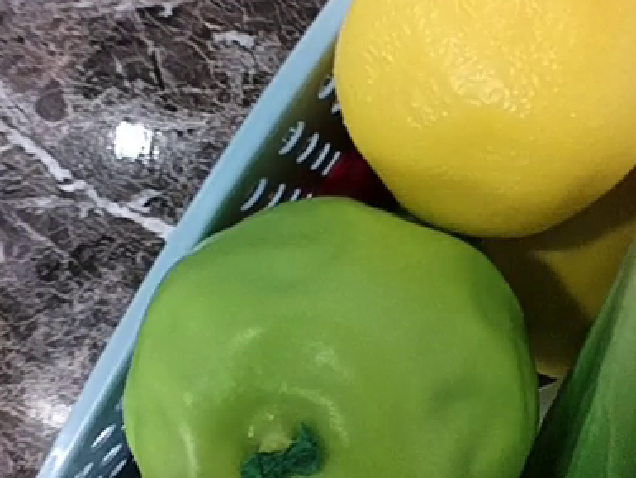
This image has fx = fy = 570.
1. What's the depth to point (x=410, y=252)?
approx. 3.5 inches
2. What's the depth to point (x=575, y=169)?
approx. 3.2 inches
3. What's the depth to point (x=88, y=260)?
approx. 8.2 inches
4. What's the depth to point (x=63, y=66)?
approx. 8.1 inches
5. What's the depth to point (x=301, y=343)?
approx. 3.1 inches
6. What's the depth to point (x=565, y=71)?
approx. 2.9 inches
